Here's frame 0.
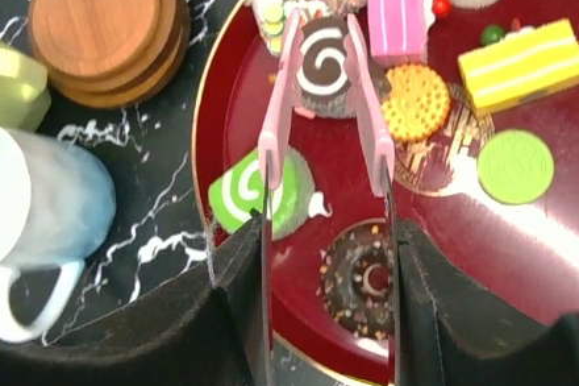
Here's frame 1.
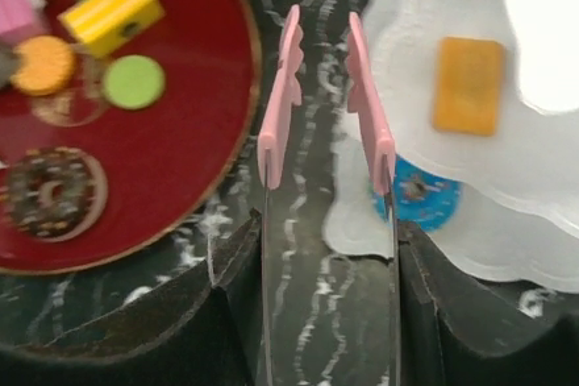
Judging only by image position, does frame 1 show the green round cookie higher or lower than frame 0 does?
Higher.
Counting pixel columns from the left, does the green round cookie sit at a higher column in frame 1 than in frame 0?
No.
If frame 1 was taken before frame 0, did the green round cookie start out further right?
No.
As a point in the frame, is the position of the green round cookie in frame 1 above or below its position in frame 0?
Above.
